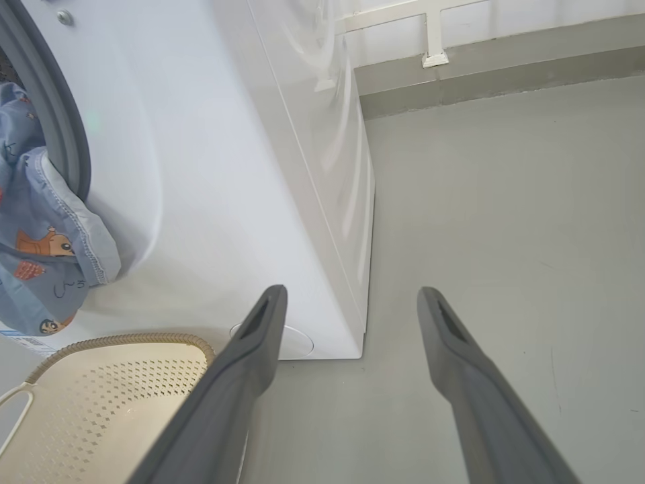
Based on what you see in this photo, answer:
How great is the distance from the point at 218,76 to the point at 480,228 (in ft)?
1.486

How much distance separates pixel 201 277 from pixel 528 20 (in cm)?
102.5

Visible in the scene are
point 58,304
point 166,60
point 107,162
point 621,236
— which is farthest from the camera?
point 621,236

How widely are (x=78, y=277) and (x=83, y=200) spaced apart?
73mm

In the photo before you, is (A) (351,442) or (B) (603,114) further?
(B) (603,114)

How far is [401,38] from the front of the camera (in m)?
0.831

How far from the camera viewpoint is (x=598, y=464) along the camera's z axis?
26.4 cm

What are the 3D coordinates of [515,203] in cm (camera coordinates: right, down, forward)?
(32.1, -6.4, 52.0)

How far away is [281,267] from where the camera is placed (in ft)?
0.939

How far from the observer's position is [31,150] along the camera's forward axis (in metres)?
0.280

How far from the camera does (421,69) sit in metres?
0.820

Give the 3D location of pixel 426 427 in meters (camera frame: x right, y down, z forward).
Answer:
(0.109, 0.194, 0.333)

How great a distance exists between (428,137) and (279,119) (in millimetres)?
604

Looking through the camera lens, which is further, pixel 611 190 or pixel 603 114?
pixel 603 114

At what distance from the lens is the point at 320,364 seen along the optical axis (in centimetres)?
42.5

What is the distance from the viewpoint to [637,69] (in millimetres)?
677

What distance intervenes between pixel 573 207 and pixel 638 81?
1.646 ft

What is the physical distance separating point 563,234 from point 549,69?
509 millimetres

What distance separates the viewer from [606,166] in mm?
514

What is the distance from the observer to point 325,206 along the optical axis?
1.004 ft

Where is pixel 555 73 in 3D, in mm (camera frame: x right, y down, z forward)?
(549, -397, 719)

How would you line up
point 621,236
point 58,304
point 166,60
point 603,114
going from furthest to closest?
point 603,114 → point 621,236 → point 58,304 → point 166,60

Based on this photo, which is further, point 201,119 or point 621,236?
point 621,236
